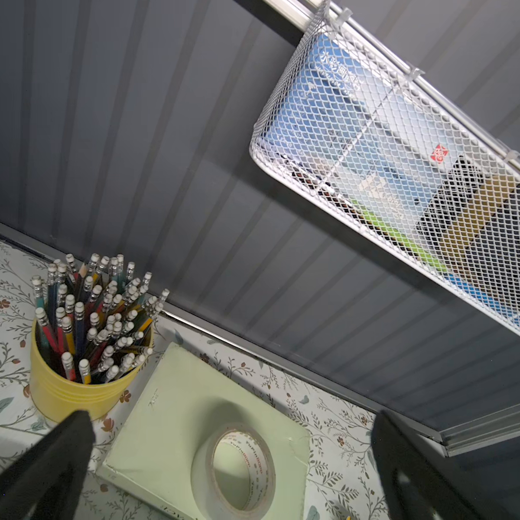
In this wrist-camera image, is the yellow cup near (59, 396) farther from the camera than the pale green box near (192, 399) or closer to it?
Closer
State which way the yellow cup near (59, 396) must move sideways for it to be horizontally centred in the photo.
Right
From the camera's view, to reach the yellow cup near (59, 396), which way must the pale green box near (192, 399) travel horizontally?
Left
